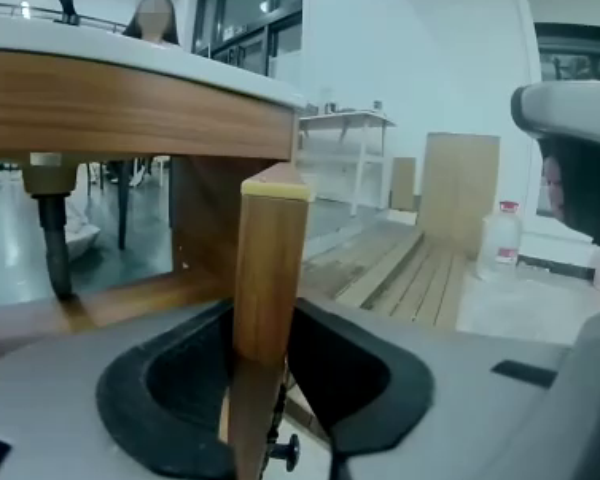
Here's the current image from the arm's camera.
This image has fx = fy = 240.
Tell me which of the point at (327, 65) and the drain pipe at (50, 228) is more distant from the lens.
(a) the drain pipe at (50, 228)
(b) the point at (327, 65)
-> (b)
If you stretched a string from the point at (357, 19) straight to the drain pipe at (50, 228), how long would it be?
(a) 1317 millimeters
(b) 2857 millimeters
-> (b)
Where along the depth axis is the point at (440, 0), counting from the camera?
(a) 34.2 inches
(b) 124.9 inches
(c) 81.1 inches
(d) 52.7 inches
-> (d)
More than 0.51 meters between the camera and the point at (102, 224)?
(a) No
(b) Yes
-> (b)
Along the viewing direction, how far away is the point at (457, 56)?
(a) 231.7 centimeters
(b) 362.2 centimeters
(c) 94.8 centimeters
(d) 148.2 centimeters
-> (d)
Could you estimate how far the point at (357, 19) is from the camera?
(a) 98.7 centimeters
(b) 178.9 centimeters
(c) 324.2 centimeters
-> (b)
